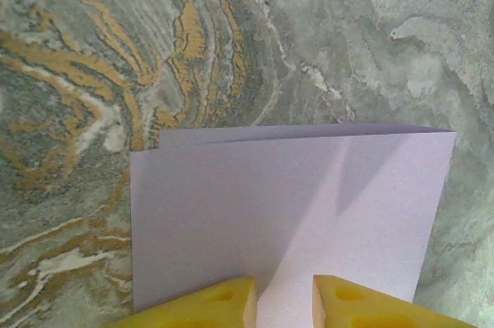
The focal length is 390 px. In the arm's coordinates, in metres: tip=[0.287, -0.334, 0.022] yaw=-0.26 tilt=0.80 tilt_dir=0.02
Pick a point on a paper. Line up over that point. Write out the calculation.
Paper: pixel (282, 205)
Where the gripper would land: (265, 286)
Error right in the picture ≈ 0.005 m
Error up in the picture ≈ 0.021 m
Picture right, in the arm's axes = (cos(yaw), sin(yaw)) = (cos(-0.26), sin(-0.26)) = (0.966, -0.257)
Picture up, in the arm's axes = (-sin(yaw), cos(yaw)) = (0.257, 0.966)
Move = error right × picture right + error up × picture up = 0.005 × (0.966, -0.257) + 0.021 × (0.257, 0.966) = (0.010, 0.019) m
Target = tip + move = (0.287, -0.334) + (0.010, 0.019) = (0.297, -0.315) m
Length of the move = √(0.010² + 0.019²) = 0.021 m
Lined up before moving (within 0.02 m)? 0.021 ≥ 0.02, so no
